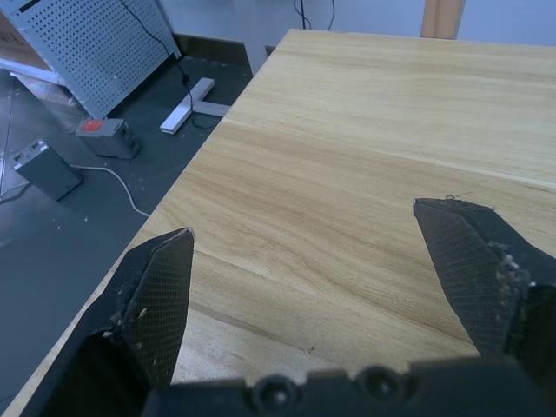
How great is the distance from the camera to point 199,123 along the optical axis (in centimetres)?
128.4

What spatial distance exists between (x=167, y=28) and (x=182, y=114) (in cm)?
43.9

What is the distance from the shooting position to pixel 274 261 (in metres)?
0.15

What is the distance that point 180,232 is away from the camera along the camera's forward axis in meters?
0.10

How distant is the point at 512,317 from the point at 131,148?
4.222ft

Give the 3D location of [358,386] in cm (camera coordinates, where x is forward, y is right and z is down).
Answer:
(5.1, 1.2, 2.6)

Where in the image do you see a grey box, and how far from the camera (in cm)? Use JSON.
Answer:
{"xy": [48, 169], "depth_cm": 108.6}

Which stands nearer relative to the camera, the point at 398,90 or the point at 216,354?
the point at 216,354

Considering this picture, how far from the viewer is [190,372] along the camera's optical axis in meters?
0.14

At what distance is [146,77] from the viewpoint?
1417 mm

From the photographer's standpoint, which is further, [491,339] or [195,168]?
[195,168]

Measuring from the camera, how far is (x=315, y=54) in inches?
9.82

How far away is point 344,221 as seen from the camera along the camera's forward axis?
0.523ft

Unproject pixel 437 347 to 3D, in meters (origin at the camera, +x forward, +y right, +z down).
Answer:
(0.121, 0.056, 0.050)

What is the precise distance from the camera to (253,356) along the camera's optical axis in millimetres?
133

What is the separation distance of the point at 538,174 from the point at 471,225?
0.368 feet

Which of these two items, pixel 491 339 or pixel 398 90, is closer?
pixel 491 339

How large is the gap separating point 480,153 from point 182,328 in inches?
6.21
